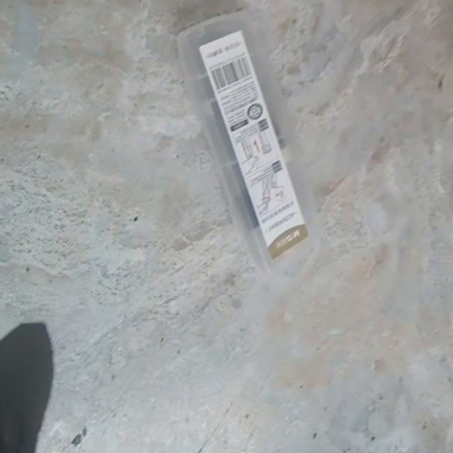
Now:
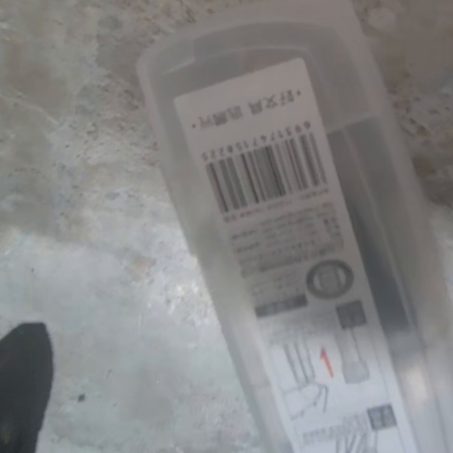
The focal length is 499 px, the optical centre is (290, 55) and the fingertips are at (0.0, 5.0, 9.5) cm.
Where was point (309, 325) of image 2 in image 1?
[249, 131]
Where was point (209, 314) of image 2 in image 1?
[196, 160]
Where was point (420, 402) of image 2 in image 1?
[289, 160]
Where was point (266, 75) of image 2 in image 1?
[229, 37]
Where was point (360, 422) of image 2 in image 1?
[269, 171]
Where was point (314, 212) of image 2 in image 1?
[248, 85]
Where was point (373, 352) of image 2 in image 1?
[272, 139]
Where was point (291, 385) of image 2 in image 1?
[245, 159]
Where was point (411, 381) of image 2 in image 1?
[286, 152]
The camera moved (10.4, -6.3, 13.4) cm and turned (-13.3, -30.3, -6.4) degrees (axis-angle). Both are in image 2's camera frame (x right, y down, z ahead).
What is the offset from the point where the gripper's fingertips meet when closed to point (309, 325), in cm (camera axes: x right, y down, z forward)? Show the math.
Same point in image 1: (249, 131)
Lens distortion: small
Corrected for the turn = (249, 131) rotated by (13.3, 30.3, 6.4) degrees = (527, 24)
Parallax in y = 24 - 325 = -301 px
Pixels from centre = 24 - 55 = -31 px
Depth = (focal length * move down - pixels from centre * move ahead) / parallax = (499 * (-6.3) - (-31) * 13.4) / (-301) = (-3143.7 - (-415.4)) / (-301) = -2728.3 / (-301) = 9.1 cm
Right of the camera ≈ 0.4 cm
Down from the camera ≈ 4.6 cm
Offset = (right, down, depth) - fingertips = (0.4, 4.6, 9.1) - (0.0, 5.0, 9.5) = (0.4, -0.4, -0.4) cm
Between the fingers? yes
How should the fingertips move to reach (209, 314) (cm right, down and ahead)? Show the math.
Same point in image 1: (196, 160)
Lens distortion: small
Corrected for the turn = (196, 160) rotated by (13.3, 30.3, 6.4) degrees = (463, 46)
Parallax in y = 46 - 314 = -268 px
Pixels from centre = 46 - 55 = -9 px
Depth = (focal length * move down - pixels from centre * move ahead) / parallax = (499 * (-6.3) - (-9) * 13.4) / (-268) = (-3143.7 - (-120.6)) / (-268) = -3023.1 / (-268) = 11.3 cm
Right of the camera ≈ -1.8 cm
Down from the camera ≈ 5.5 cm
Offset = (right, down, depth) - fingertips = (-1.8, 5.5, 11.3) - (0.0, 5.0, 9.5) = (-1.8, 0.5, 1.8) cm
Between the fingers? maybe
